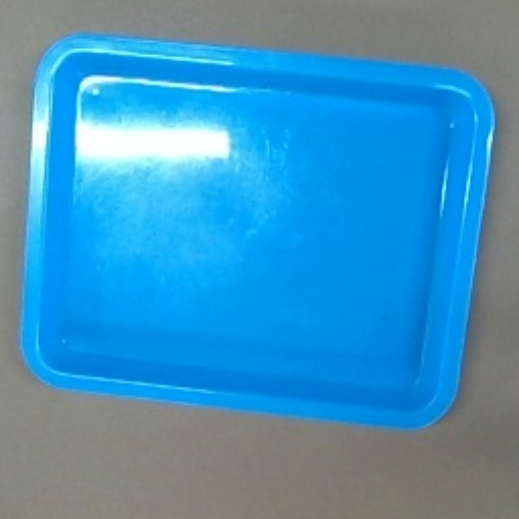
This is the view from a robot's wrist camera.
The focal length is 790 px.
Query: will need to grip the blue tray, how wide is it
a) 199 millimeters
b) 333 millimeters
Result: b) 333 millimeters
